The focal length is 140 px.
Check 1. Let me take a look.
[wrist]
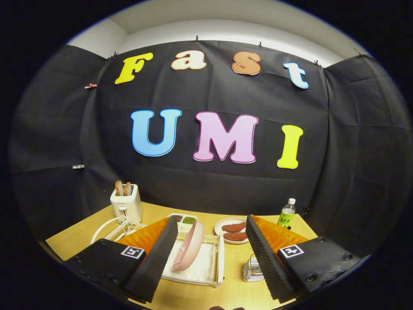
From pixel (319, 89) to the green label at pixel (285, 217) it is 106.1 centimetres.
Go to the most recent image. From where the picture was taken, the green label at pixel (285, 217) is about 46.6 centimetres away.
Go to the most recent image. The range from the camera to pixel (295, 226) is 52.1 centimetres.
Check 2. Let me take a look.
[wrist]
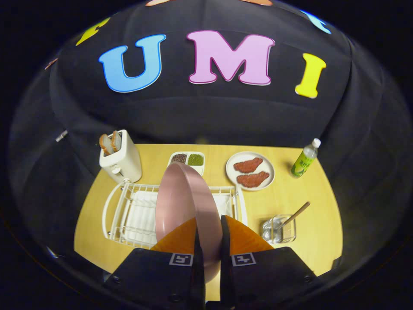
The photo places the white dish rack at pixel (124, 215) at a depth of 39.9 centimetres.
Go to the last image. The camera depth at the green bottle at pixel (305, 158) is 43.4 centimetres.
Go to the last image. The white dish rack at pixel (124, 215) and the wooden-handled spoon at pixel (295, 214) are 54.7 centimetres apart.
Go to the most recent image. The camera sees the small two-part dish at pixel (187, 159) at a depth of 61.7 centimetres.
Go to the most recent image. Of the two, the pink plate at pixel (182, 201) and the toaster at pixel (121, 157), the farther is the toaster.
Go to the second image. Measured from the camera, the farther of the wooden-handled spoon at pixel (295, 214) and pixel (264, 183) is pixel (264, 183).
